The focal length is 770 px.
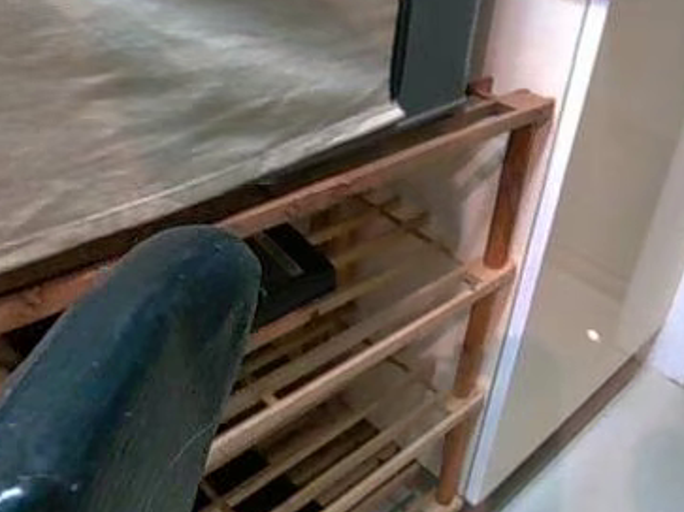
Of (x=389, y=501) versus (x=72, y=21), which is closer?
(x=72, y=21)

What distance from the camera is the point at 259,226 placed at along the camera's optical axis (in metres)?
0.45

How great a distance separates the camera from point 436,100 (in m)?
0.54

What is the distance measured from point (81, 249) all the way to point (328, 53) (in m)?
0.17

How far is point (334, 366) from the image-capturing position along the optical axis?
655 mm

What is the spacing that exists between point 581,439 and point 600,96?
1.967 ft

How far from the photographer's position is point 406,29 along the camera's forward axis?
47.0cm

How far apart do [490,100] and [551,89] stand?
0.06 metres

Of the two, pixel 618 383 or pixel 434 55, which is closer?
pixel 434 55

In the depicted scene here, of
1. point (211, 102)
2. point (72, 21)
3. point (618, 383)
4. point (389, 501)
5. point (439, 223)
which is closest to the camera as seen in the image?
point (72, 21)

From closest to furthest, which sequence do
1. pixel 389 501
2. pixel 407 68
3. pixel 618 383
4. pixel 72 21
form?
1. pixel 72 21
2. pixel 407 68
3. pixel 389 501
4. pixel 618 383

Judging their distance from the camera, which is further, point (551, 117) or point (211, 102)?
point (551, 117)

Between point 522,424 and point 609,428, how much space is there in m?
0.26

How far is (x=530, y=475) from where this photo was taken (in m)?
1.01

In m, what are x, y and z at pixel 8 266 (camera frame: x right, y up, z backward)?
(-0.145, -0.004, -0.355)

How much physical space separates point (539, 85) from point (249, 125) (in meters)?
0.32

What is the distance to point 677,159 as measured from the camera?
0.84 metres

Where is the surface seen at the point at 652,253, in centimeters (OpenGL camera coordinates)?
(39.2, 0.3, -92.4)

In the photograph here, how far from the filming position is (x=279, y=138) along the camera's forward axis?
16.95 inches

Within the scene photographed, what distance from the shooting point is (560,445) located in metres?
1.05

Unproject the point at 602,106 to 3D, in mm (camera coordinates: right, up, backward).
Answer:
(229, 132, -642)

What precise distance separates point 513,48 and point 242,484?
46.5 centimetres

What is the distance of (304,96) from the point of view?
0.43 m
